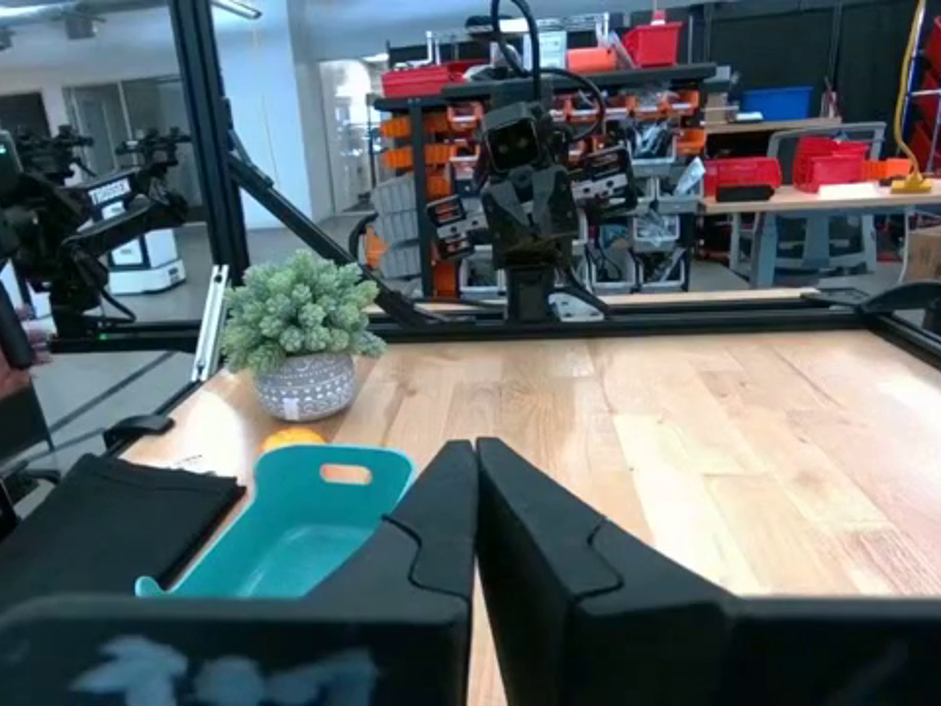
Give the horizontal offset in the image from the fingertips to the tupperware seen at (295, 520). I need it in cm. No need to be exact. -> 8 centimeters to the left, roughly.
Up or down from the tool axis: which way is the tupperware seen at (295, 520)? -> It's down in the gripper's frame.
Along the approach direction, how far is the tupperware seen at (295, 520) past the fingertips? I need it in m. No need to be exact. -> Something like 0.24 meters.
